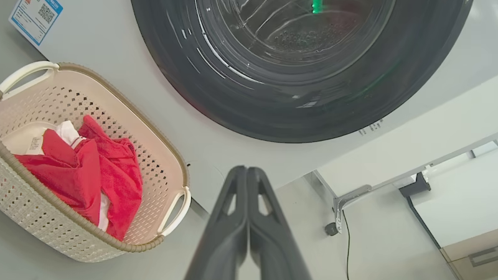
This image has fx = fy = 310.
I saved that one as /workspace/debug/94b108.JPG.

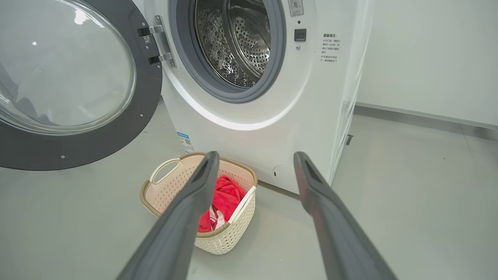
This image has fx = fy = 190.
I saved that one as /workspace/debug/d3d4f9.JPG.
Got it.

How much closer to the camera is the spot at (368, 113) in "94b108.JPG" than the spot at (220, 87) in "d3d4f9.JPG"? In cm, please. 14.1 centimeters
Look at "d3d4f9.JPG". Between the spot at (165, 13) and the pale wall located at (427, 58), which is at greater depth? The pale wall located at (427, 58)
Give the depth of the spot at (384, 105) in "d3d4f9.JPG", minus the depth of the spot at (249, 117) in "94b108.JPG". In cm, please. 43.9 centimeters
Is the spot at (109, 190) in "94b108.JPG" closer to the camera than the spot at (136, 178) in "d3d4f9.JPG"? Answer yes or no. Yes
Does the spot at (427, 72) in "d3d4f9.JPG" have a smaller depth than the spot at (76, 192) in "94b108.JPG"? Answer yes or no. No
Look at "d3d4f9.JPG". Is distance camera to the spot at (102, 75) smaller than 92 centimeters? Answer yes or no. Yes
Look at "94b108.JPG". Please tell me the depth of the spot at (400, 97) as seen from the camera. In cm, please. 39.6 centimeters
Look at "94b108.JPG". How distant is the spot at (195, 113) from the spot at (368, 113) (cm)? 28.6 centimeters
